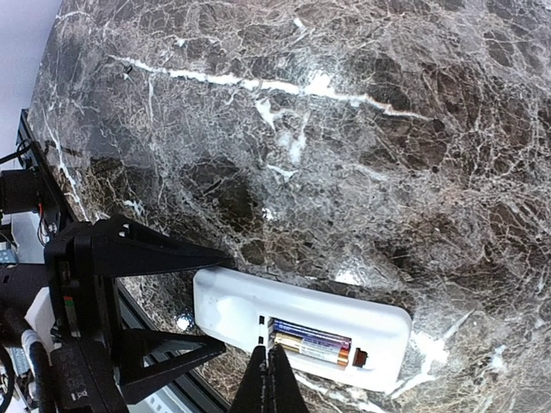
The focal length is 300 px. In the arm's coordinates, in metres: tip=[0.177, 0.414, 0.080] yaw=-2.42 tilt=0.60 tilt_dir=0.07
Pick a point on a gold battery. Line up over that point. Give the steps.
Gold battery: at (316, 348)
Spot straight below the gripper: (320, 302)
Offset right in the picture ≈ 0.000 m
Offset up in the picture ≈ -0.025 m
Picture right, in the arm's axes = (cos(yaw), sin(yaw)) = (cos(-2.42), sin(-2.42)) = (-0.751, -0.661)
Picture up, in the arm's axes = (-sin(yaw), cos(yaw)) = (0.661, -0.751)
Move = offset right × picture right + offset up × picture up = 0.000 × (-0.751, -0.661) + (-0.025) × (0.661, -0.751) = (-0.017, 0.019) m
Goal = tip + move = (0.177, 0.414) + (-0.017, 0.019) = (0.160, 0.433) m
Length of the move = √((-0.017)² + 0.019²) = 0.025 m
Lined up before moving (within 0.02 m)? 0.025 ≥ 0.02, so no
